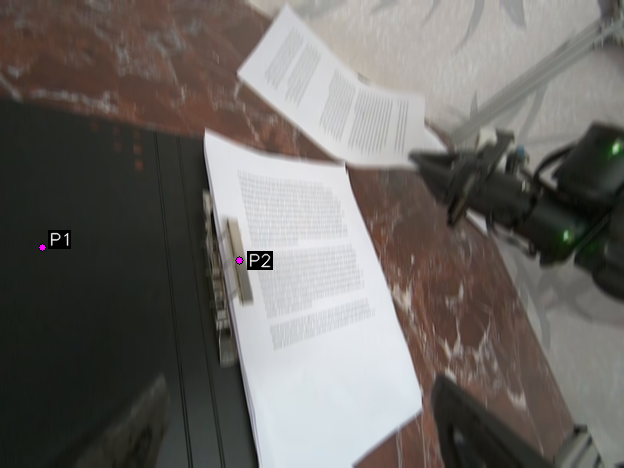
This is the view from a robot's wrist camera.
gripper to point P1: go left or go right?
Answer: left
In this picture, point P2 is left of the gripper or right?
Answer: left
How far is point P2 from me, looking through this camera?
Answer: approximately 22.0 centimeters
